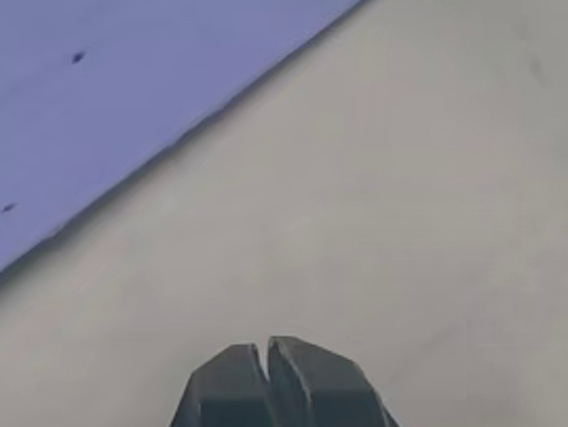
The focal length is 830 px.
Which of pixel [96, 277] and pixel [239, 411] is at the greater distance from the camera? Pixel [96, 277]
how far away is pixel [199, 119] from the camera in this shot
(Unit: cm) Approx. 12.0 cm
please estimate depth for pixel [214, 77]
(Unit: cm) Approx. 12.4 cm
